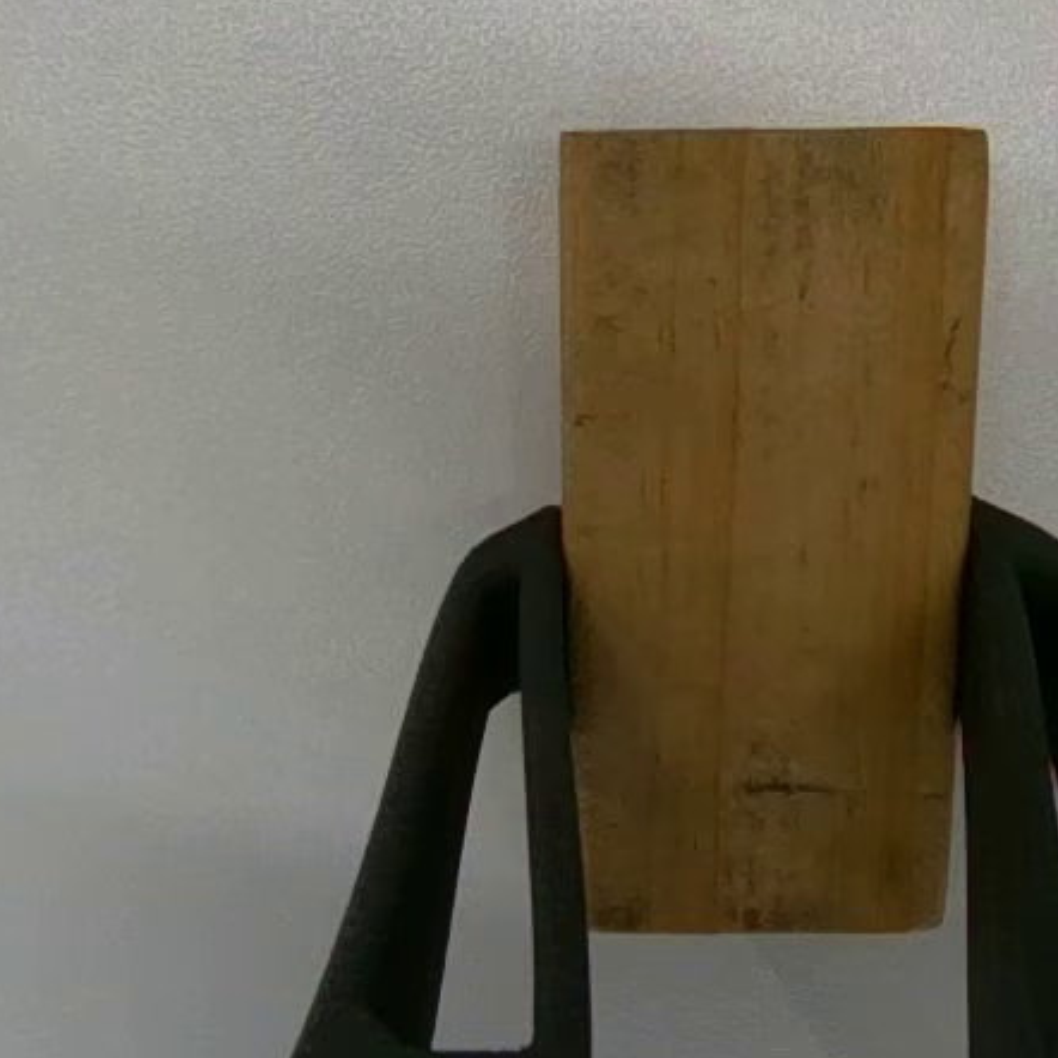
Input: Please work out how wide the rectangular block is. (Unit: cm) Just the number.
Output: 3.2
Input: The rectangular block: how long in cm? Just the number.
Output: 6.5
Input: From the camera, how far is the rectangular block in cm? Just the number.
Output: 12.2
